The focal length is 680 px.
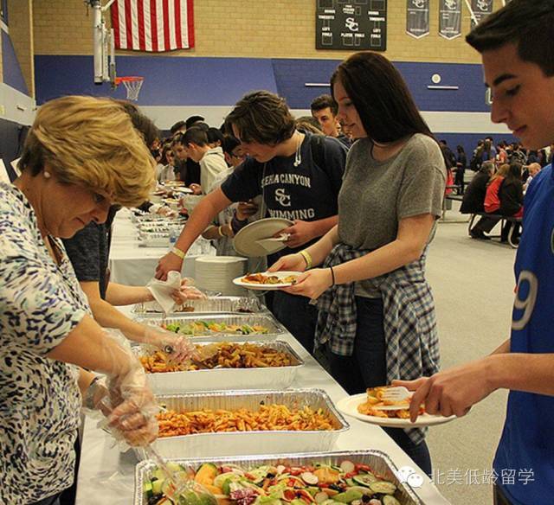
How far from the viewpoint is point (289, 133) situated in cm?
253

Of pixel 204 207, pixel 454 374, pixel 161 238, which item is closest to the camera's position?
pixel 454 374

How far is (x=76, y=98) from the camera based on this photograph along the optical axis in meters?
1.14

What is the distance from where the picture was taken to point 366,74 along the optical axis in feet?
6.44

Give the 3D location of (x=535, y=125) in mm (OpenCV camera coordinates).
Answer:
(395, -194, 1039)

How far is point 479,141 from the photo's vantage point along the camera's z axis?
13.9 meters

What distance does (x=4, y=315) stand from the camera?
2.90 ft

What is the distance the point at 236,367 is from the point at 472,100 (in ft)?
41.8

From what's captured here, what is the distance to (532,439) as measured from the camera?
1.13 m

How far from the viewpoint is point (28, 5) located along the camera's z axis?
1040 cm

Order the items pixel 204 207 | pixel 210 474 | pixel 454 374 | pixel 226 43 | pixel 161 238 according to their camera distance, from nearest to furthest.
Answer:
pixel 454 374
pixel 210 474
pixel 204 207
pixel 161 238
pixel 226 43

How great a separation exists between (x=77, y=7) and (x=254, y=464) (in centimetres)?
1150

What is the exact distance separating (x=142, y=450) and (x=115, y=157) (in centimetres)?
63

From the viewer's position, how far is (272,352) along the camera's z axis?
211 centimetres

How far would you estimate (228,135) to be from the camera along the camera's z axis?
3869 mm

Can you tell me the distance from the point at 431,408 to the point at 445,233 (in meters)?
9.66

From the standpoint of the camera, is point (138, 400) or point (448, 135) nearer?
point (138, 400)

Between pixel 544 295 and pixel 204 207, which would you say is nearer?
pixel 544 295

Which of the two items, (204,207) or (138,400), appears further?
(204,207)

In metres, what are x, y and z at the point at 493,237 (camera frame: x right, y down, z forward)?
(3.18, -0.22, 9.96)

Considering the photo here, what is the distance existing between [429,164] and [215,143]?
4.13 metres

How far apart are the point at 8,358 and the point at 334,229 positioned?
1.41m

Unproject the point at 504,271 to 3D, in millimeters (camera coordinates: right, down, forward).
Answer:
(2443, 209, 7312)
